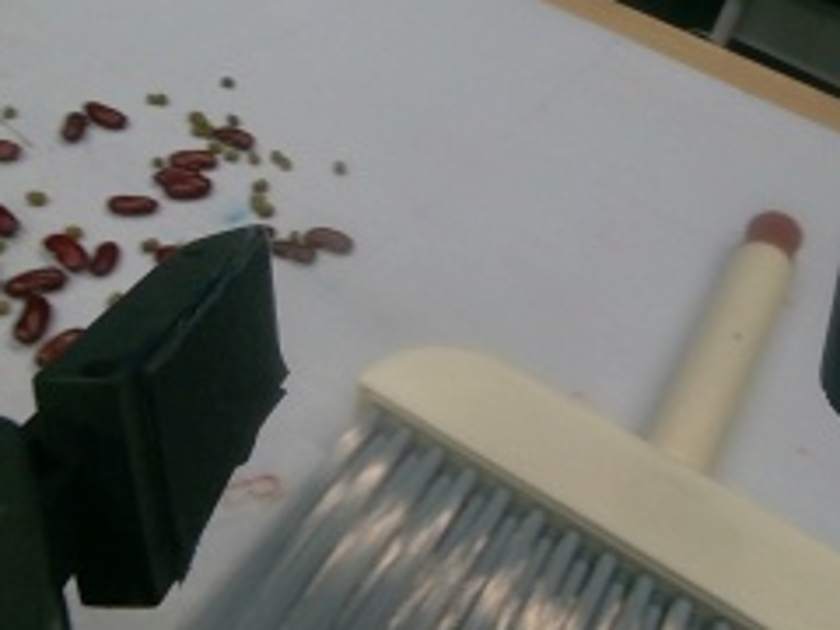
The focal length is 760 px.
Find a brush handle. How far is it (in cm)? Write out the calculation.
Location: (708, 390)
Opposite edges: (700, 323), (760, 351)
Span in pixels = √((760 - 700)² + (351 - 323)²) = 66 px
True span ≈ 2.2 cm
Depth = focal length · true span / span in pixels = 760 · 2.2 / 66 = 25.3 cm
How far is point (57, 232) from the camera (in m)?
0.232
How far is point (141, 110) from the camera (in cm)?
29.2
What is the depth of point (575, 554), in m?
0.188
